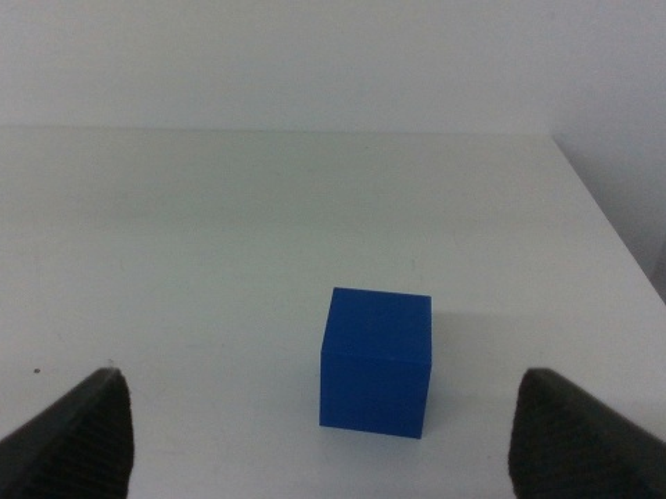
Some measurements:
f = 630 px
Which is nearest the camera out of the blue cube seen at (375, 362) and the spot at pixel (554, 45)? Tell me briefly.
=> It's the blue cube seen at (375, 362).
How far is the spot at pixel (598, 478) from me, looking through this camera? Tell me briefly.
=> 9.3 cm.
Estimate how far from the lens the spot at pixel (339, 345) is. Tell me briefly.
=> The depth is 28.3 cm.
